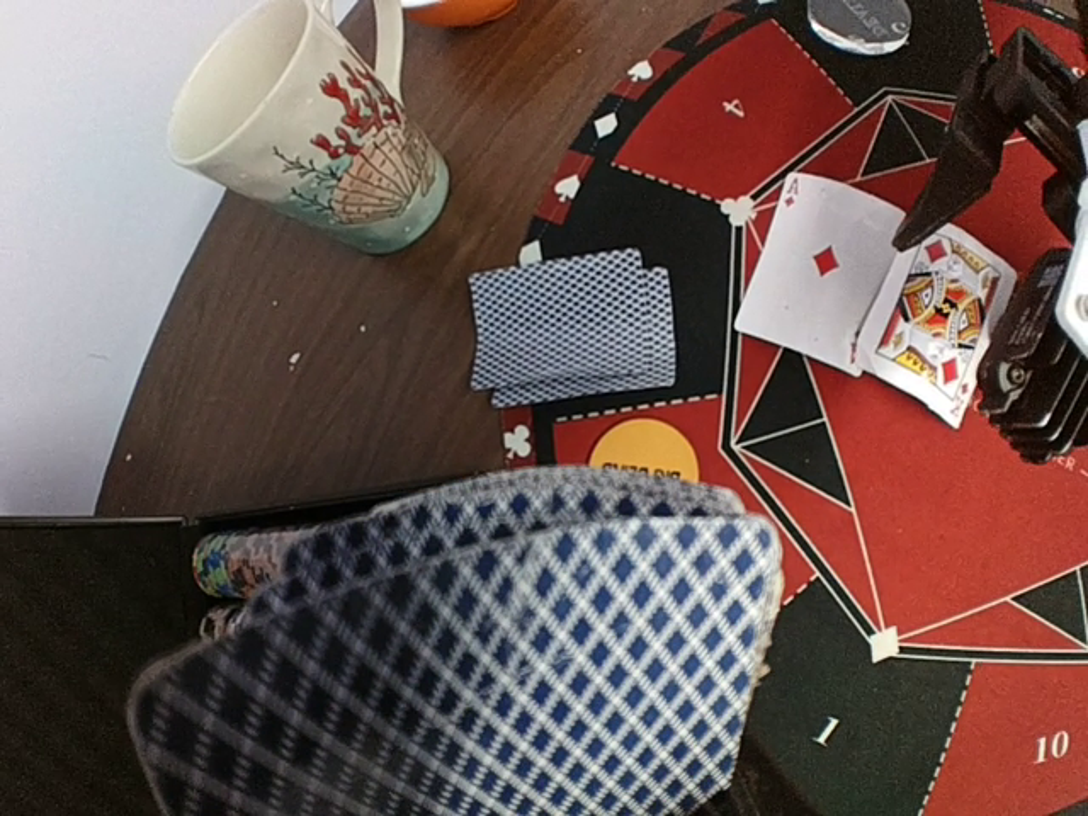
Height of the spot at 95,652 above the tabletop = 8.7 centimeters
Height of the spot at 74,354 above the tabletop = 5.9 centimeters
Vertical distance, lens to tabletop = 24.9 centimeters
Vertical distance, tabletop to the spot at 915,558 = 0.0 centimeters
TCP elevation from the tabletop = 15.4 centimeters
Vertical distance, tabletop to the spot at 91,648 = 8.9 centimeters
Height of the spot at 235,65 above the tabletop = 12.5 centimeters
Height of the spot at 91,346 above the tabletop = 4.7 centimeters
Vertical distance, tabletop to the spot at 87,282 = 7.2 centimeters
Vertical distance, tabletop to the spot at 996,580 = 0.0 centimeters
